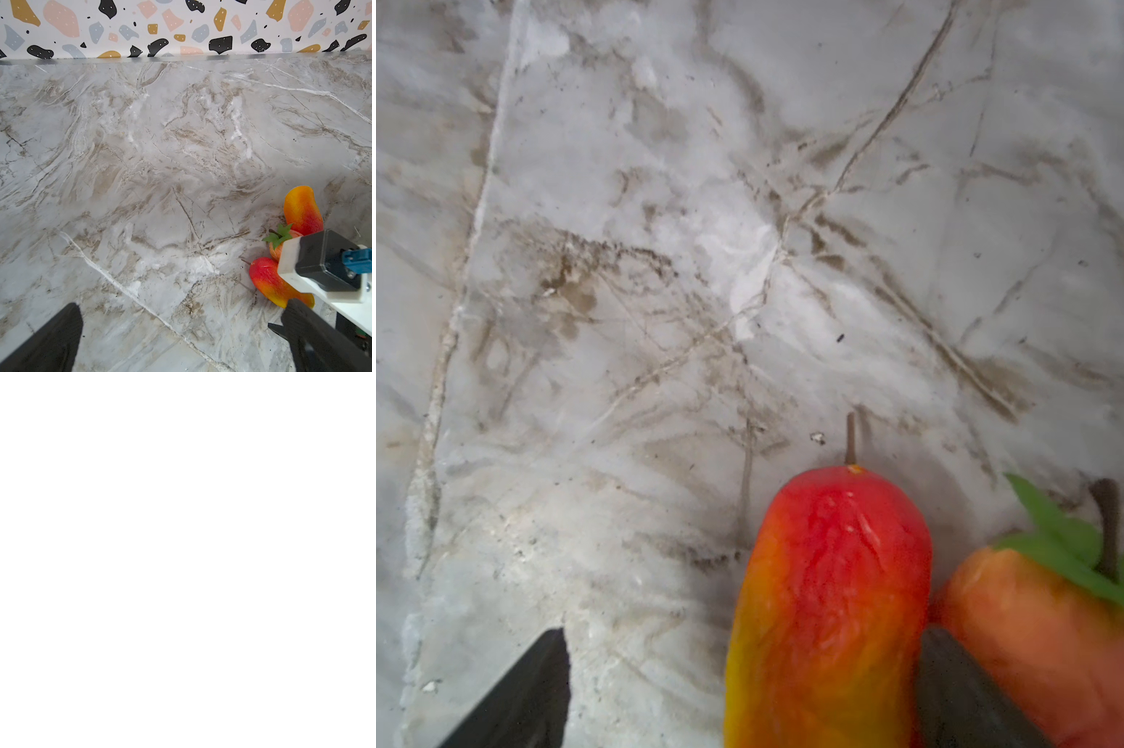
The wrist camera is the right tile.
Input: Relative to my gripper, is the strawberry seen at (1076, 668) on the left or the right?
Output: Right
